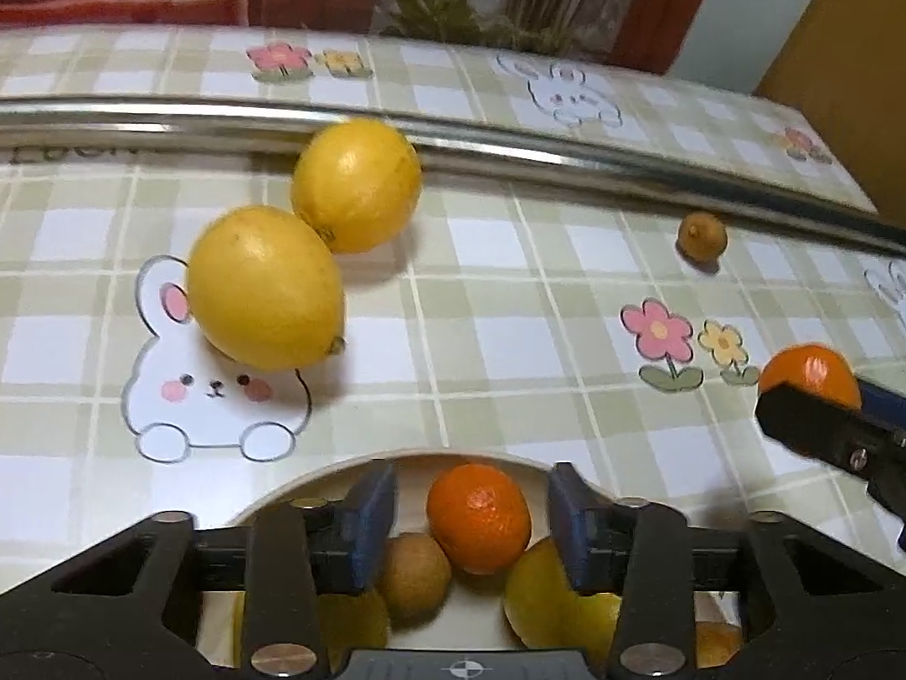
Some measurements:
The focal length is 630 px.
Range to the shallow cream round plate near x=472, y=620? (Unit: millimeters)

It's roughly 191 millimeters from the lens.

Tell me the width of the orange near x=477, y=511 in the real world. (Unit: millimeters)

The orange near x=477, y=511: about 30 millimeters.

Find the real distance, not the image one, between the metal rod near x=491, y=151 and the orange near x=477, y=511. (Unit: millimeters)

It's about 201 millimeters.

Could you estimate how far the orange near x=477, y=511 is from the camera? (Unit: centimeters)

18.2 centimeters.

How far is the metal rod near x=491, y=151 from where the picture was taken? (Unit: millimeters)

Roughly 319 millimeters from the viewpoint.

